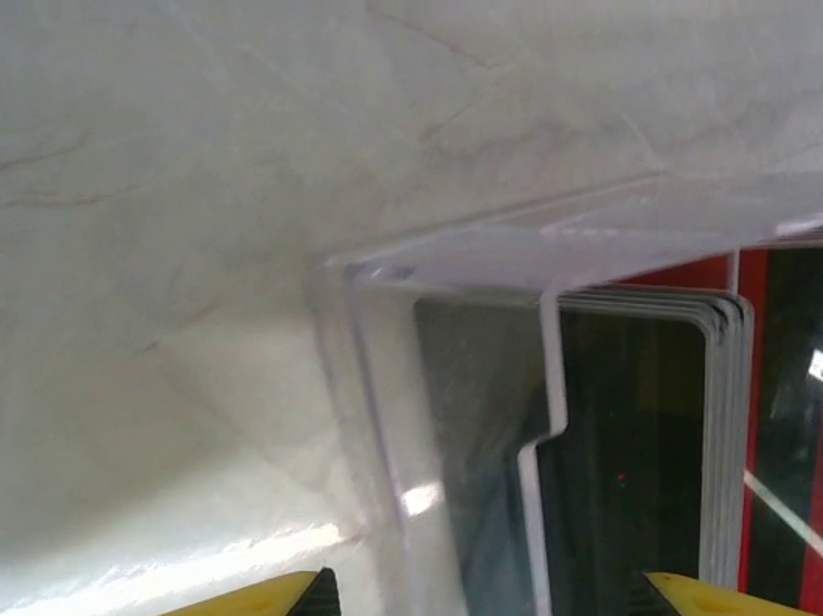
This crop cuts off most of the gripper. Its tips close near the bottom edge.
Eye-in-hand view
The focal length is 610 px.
gripper advance to level with the box near (457, 466) ... 4.4 cm.
the box near (457, 466) lateral displacement from the fingertips ... Left by 0.5 cm.
